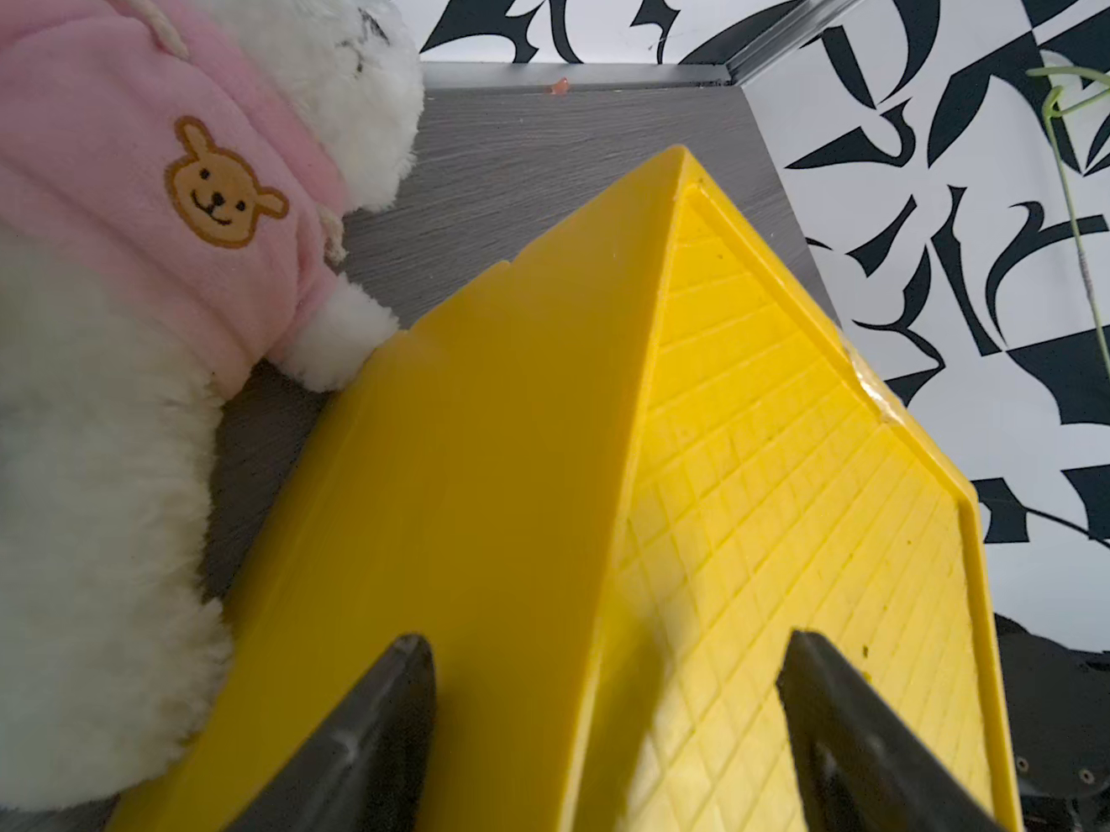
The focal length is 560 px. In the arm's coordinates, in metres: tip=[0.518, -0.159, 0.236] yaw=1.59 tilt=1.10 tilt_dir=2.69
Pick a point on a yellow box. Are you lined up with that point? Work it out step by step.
Yellow box: pixel (615, 475)
Going straight down, the gripper lands at: (600, 667)
Error right in the image ≈ -0.006 m, ignoring height (the point only appears right of the landing spot because of the viewpoint)
Error up in the image ≈ 0.028 m
Image right, in the arm's axes = (cos(yaw), sin(yaw)) = (cos(1.59), sin(1.59)) = (-0.019, 1.000)
Image up, in the arm's axes = (-sin(yaw), cos(yaw)) = (-1.000, -0.019)
Move = error right × image right + error up × image up = -0.006 × (-0.019, 1.000) + 0.028 × (-1.000, -0.019) = (-0.028, -0.007) m
Goal = tip + move = (0.518, -0.159) + (-0.028, -0.007) = (0.490, -0.166) m
Length of the move = √((-0.028)² + (-0.007)²) = 0.029 m
Lined up (within 0.02 m)? 0.029 ≥ 0.02, so no
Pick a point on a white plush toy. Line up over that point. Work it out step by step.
White plush toy: pixel (60, 229)
Going straight down, the gripper lands at: (600, 667)
Error right in the image ≈ -0.098 m
Error up in the image ≈ 0.099 m
Image right, in the arm's axes = (cos(yaw), sin(yaw)) = (cos(1.59), sin(1.59)) = (-0.019, 1.000)
Image up, in the arm's axes = (-sin(yaw), cos(yaw)) = (-1.000, -0.019)
Move = error right × image right + error up × image up = -0.098 × (-0.019, 1.000) + 0.099 × (-1.000, -0.019) = (-0.097, -0.100) m
Goal = tip + move = (0.518, -0.159) + (-0.097, -0.100) = (0.421, -0.259) m
Length of the move = √((-0.097)² + (-0.100)²) = 0.139 m
Lined up to begin with (within 0.02 m)? 0.139 ≥ 0.02, so no
